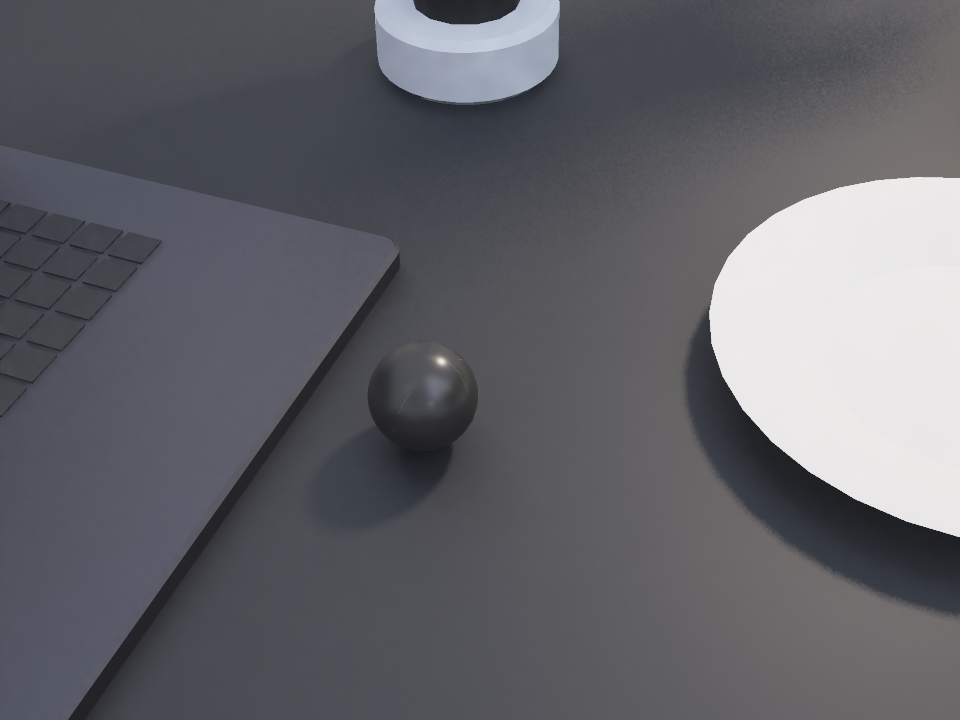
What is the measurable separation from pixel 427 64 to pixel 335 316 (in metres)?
0.17

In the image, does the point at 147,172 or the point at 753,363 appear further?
the point at 147,172

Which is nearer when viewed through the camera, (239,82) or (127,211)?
(127,211)

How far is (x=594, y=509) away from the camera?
1.614ft

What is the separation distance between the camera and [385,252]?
0.58 m

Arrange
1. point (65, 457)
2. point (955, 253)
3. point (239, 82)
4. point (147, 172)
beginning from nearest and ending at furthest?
point (65, 457) < point (955, 253) < point (147, 172) < point (239, 82)

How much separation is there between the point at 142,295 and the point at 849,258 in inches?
11.32

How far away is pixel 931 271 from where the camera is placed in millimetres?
578

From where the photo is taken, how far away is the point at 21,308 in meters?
0.56

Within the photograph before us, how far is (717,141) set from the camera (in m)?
0.66

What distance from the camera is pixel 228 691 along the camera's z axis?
1.442 ft

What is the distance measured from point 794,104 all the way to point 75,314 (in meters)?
0.35

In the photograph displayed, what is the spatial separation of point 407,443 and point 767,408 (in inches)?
5.10

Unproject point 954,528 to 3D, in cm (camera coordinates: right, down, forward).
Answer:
(15.5, 5.5, 46.0)

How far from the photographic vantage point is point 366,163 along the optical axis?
0.65 metres

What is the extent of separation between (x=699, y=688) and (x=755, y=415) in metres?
0.11

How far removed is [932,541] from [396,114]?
332mm

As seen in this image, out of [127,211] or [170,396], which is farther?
[127,211]

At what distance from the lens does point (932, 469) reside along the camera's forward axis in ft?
1.62

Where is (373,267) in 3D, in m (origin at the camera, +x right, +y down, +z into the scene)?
(-0.043, -0.038, 0.574)

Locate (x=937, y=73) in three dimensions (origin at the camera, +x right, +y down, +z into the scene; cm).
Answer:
(22.7, -14.2, 69.8)

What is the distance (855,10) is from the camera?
745 mm

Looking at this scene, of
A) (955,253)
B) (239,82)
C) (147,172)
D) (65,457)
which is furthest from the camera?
(239,82)
